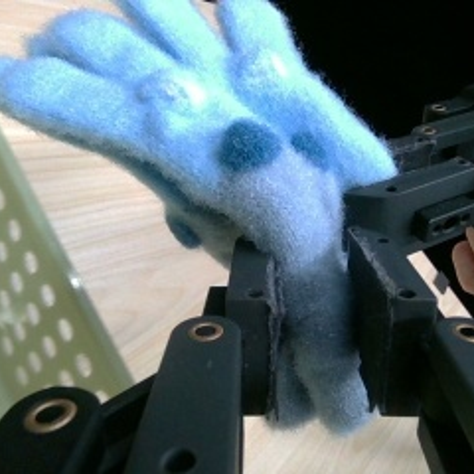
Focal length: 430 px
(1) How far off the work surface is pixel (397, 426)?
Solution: Its height is 0 mm.
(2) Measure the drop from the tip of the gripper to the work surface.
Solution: I'd estimate 165 mm.
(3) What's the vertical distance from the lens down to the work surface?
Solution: The camera is at 226 mm.
